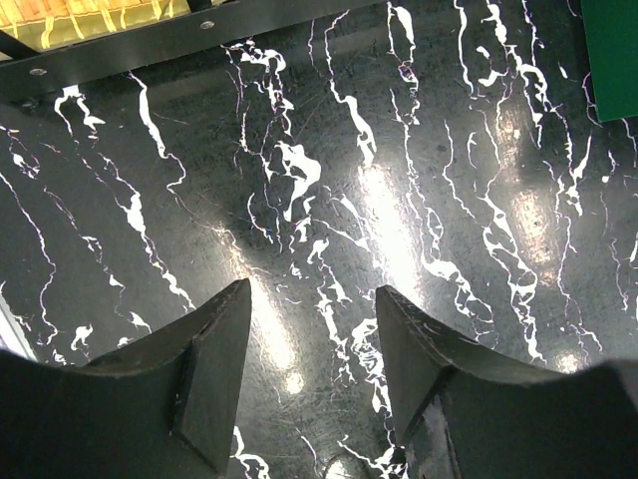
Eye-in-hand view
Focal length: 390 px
Looking at this photo, is point (103, 232) or point (542, 263) farther from where the picture was taken?

point (542, 263)

Looking at this photo, is point (439, 414) or point (120, 91) farther from where the picture was taken?

point (120, 91)

Please report the distance between the lens and point (153, 120). (in millimeters)

273

Estimate how far from the lens point (89, 200) is. (in millimeters)

276

please estimate depth for point (343, 46)
(in millimeters)

280

Checking: how far is point (542, 263) from point (103, 232)? (in millimeters)

351

Kindly provide the distance between point (343, 46) and point (89, 200). (in millimeters)

214

